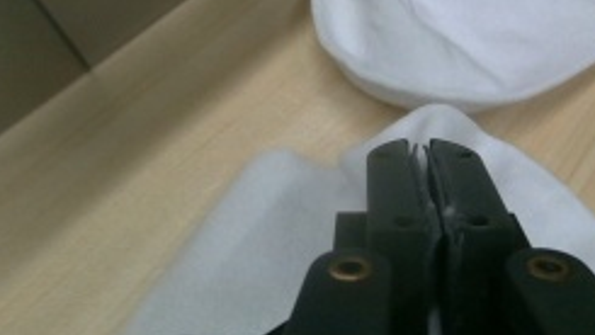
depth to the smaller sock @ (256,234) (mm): 112
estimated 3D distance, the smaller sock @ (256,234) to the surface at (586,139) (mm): 92
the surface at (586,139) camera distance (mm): 134
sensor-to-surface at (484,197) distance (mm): 81
